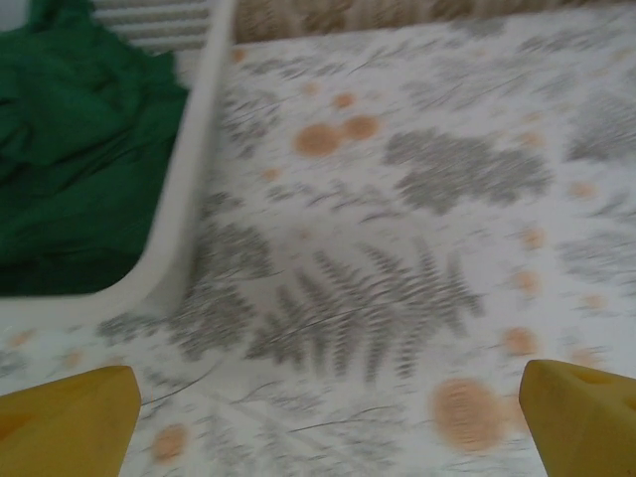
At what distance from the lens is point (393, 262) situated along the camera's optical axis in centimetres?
27.5

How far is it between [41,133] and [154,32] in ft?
0.61

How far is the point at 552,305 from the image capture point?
25.0 centimetres

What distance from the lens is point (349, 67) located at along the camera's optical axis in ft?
1.27

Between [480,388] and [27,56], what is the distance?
1.288ft

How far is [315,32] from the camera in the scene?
1.418 feet

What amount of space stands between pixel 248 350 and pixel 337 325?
6.0cm

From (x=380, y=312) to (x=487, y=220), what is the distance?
10.9cm

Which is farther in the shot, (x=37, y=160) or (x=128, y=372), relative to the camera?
(x=37, y=160)

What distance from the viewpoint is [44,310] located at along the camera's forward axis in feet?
0.54

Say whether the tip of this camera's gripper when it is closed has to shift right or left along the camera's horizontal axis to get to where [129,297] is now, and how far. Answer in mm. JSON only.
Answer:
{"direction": "left", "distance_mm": 84}

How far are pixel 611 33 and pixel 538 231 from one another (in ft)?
0.85

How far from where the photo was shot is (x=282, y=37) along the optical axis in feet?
1.42

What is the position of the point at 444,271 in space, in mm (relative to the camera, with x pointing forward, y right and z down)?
(268, 85, 23)

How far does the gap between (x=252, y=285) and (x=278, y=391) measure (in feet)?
0.24

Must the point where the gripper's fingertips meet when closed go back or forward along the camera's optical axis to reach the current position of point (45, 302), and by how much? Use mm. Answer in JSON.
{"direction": "forward", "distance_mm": 71}

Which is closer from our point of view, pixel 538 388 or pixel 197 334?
pixel 538 388

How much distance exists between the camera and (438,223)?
28.8 cm

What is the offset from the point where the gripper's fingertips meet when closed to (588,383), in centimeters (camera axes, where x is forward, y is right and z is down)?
(-1.7, 5.2, -0.6)

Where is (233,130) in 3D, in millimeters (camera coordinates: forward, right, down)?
(355, -81, -100)

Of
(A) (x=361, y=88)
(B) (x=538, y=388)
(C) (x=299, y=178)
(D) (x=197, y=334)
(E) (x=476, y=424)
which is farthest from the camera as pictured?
(A) (x=361, y=88)

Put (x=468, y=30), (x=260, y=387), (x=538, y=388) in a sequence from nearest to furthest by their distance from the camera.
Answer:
(x=538, y=388) < (x=260, y=387) < (x=468, y=30)

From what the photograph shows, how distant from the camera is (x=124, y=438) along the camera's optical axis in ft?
0.29

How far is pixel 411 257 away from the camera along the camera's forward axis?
0.28 metres

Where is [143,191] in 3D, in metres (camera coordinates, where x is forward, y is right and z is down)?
(0.279, -0.129, -0.035)

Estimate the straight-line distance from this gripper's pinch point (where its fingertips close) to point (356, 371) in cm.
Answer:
15.5
